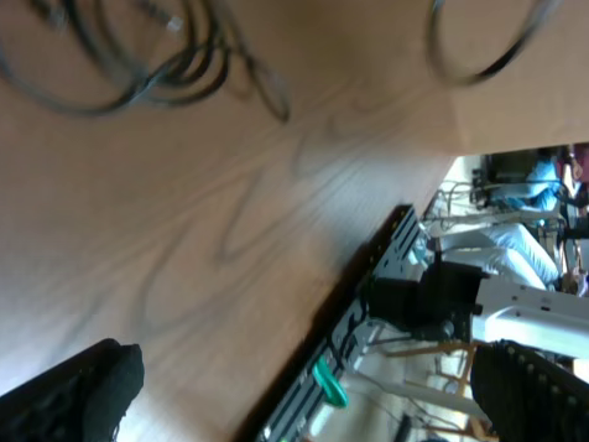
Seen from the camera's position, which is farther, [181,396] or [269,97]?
[269,97]

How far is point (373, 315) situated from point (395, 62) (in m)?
0.421

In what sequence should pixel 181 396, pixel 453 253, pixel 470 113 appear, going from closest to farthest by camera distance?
1. pixel 181 396
2. pixel 470 113
3. pixel 453 253

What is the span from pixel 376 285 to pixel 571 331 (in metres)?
0.221

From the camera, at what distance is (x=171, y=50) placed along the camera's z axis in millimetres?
344

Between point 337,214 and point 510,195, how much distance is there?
333.9cm

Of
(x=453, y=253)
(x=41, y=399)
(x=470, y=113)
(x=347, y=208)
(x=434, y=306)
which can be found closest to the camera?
(x=41, y=399)

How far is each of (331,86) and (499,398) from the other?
48.5cm

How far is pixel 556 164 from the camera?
125.40 inches

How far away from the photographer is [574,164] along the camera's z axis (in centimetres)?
331.3

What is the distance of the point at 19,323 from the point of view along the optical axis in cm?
25.9

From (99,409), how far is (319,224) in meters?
0.423

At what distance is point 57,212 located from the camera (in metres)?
0.276

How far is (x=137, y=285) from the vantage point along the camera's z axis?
1.047ft

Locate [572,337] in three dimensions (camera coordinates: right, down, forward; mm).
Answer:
(269, 113, 376)

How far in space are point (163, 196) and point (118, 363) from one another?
25.9 centimetres

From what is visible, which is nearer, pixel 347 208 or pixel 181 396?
pixel 181 396

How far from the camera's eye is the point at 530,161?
3.438 meters

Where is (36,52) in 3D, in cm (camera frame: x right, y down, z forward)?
(-16.9, -11.0, 26.8)

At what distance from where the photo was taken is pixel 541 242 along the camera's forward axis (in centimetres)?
212.4

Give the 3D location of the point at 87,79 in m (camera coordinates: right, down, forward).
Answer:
(-0.148, -0.101, 0.292)

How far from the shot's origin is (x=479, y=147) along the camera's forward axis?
0.924 metres

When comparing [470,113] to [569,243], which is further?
[569,243]
